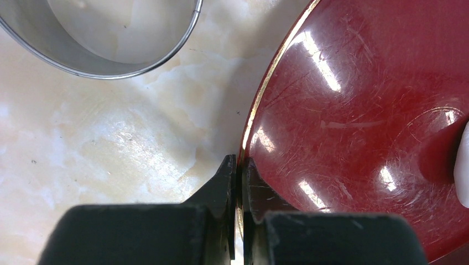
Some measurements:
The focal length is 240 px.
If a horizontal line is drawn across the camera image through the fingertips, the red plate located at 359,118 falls above it.
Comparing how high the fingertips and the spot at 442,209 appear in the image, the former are higher.
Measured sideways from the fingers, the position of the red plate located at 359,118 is 3.1 in right.
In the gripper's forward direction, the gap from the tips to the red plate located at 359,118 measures 1.0 in.
